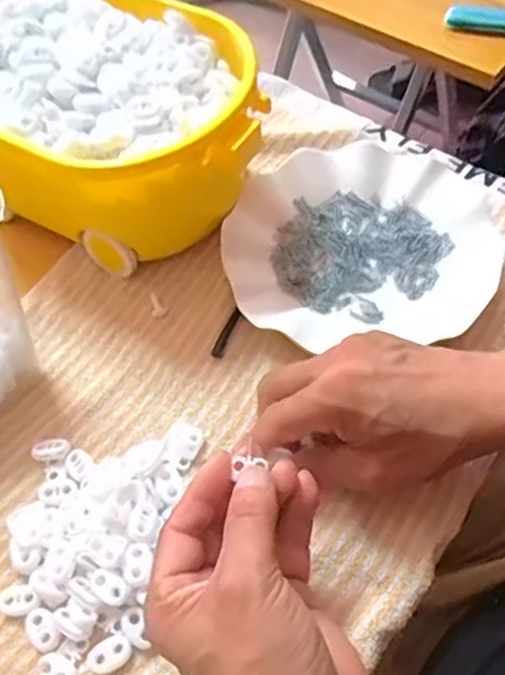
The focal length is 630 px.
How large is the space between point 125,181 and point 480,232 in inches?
9.49

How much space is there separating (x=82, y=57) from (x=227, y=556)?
13.56 inches

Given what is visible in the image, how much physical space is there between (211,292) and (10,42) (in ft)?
0.699

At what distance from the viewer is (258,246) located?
45.0 cm

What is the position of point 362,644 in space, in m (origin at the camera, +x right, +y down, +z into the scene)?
(0.056, 0.158, 0.309)

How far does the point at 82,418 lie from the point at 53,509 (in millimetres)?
63

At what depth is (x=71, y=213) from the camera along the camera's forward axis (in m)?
0.421

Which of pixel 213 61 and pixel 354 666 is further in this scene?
pixel 213 61

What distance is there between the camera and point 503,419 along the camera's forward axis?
29.9 cm

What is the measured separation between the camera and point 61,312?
17.33 inches

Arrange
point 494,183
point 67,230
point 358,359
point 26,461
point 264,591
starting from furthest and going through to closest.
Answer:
point 494,183 > point 67,230 > point 26,461 > point 358,359 > point 264,591

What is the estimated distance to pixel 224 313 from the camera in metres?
0.426

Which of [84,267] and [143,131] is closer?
[143,131]

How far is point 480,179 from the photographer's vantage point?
0.496m

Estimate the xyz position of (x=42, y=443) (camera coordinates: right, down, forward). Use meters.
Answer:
(-0.126, 0.064, 0.376)

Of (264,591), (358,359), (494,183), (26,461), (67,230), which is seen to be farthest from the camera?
(494,183)

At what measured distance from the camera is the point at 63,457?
14.60 inches

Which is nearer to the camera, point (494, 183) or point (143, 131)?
point (143, 131)

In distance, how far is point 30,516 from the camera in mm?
346

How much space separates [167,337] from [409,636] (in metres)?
0.242

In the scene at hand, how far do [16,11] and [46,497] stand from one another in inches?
13.16

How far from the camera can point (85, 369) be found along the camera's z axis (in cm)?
41.3

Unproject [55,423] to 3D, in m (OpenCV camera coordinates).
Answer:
(-0.122, 0.054, 0.390)
